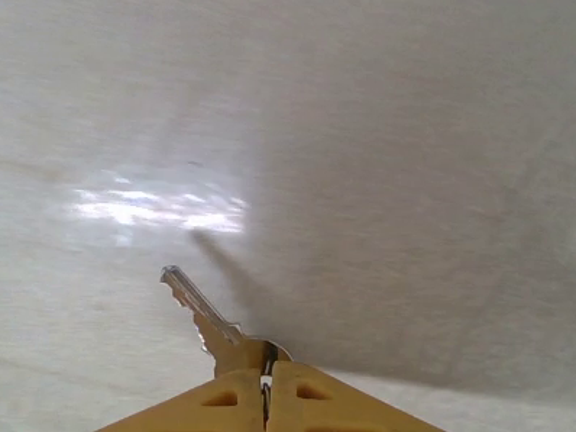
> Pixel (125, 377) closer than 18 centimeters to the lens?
yes
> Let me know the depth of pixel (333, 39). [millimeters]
It's about 77 millimeters away.
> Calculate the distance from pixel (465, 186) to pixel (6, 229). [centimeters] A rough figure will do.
It's about 8 centimeters.
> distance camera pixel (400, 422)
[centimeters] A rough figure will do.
Roughly 7 centimeters from the viewpoint.
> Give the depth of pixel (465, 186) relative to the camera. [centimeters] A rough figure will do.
Somewhere near 8 centimeters.
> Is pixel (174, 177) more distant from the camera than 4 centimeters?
yes
